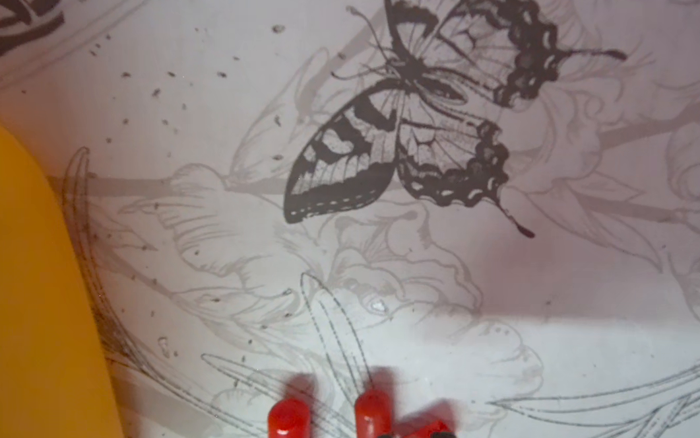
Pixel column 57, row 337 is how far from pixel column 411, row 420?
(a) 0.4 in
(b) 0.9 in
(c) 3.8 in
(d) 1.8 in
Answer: (c)
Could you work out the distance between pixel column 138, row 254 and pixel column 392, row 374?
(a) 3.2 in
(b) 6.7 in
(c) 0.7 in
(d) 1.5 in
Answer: (a)
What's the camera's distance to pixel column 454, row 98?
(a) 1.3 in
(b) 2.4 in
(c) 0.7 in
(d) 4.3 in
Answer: (d)
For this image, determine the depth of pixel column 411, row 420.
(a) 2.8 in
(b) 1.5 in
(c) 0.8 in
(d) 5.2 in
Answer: (d)
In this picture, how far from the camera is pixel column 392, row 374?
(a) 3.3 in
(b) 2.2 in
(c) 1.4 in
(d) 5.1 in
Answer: (d)
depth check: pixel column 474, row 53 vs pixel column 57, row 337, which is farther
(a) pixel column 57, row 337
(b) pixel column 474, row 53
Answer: (a)
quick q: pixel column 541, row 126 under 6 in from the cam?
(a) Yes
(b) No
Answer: (a)
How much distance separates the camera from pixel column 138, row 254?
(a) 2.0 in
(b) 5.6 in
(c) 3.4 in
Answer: (b)
